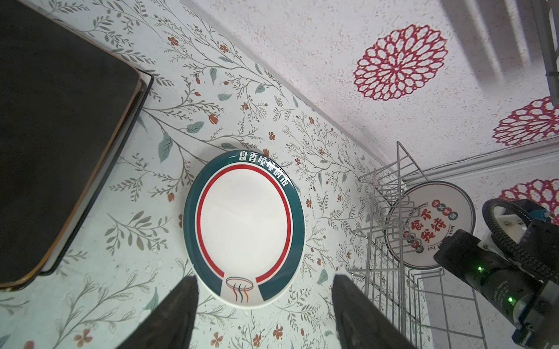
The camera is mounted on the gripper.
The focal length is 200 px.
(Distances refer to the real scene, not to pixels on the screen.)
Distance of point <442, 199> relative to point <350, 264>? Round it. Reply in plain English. The straight-line distance between point <350, 264> and point <442, 199> is 25 centimetres.
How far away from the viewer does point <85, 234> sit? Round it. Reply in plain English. Along the camera's viewing axis, point <85, 234> is 18 centimetres out.
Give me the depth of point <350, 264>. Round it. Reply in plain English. Measured from the camera, point <350, 264> is 44 centimetres away.
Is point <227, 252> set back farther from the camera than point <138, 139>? yes
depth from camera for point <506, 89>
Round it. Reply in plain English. The distance from the camera to point <506, 89> is 48 centimetres.
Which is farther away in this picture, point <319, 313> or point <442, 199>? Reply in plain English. Measured from the camera, the farther of point <319, 313> and point <442, 199> is point <442, 199>.
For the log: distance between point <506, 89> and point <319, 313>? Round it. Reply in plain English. Point <506, 89> and point <319, 313> sit about 60 centimetres from each other.
